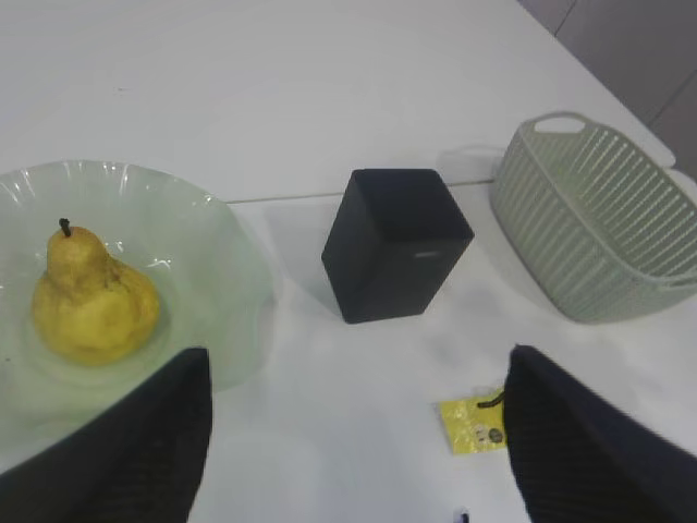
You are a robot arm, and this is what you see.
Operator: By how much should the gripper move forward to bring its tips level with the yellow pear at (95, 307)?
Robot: Close to 0.177 meters.
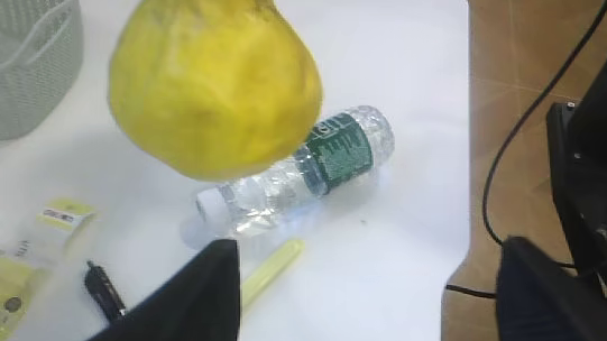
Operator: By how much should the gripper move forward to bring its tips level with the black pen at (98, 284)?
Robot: Close to 0.238 meters.
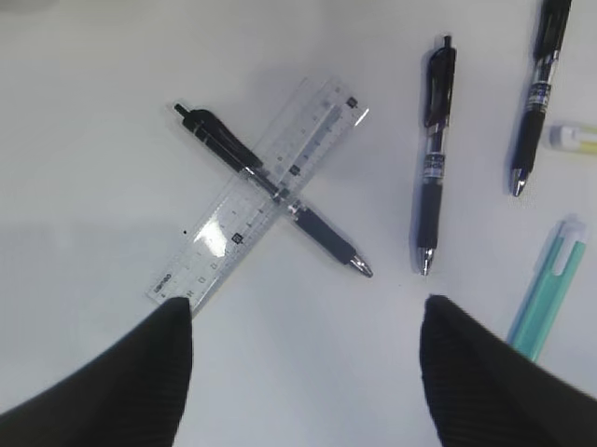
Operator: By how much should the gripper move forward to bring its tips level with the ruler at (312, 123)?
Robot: Close to 0.168 meters.
